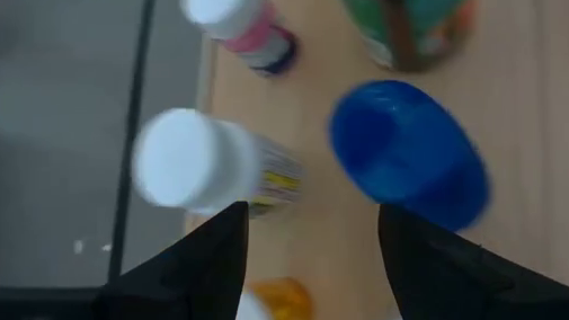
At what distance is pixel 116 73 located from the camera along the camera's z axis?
1624mm

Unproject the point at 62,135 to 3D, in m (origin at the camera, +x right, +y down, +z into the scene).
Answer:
(-1.042, -0.114, 1.708)

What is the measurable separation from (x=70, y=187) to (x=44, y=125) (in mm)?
394

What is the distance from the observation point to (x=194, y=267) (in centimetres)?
6.6

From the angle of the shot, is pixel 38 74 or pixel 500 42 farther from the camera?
pixel 38 74

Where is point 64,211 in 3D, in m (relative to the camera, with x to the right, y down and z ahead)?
(-0.972, 0.227, 1.612)

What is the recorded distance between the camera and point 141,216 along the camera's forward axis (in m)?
1.421

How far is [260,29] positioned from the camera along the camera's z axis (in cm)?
21.2

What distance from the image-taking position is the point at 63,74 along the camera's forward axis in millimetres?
1781

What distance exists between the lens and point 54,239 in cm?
160.9

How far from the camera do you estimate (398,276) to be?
93 mm

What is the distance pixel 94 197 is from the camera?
1.550 meters

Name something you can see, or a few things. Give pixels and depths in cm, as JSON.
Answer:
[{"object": "blue bottle", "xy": [409, 168], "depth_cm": 11.7}, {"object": "white-capped bottle", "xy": [196, 163], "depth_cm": 15.3}]

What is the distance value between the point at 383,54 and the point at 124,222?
1.462 metres

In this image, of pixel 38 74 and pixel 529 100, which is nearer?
pixel 529 100

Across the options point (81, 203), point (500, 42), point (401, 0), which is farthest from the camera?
point (81, 203)

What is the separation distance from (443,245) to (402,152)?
4.8cm

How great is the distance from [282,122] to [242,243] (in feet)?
0.537
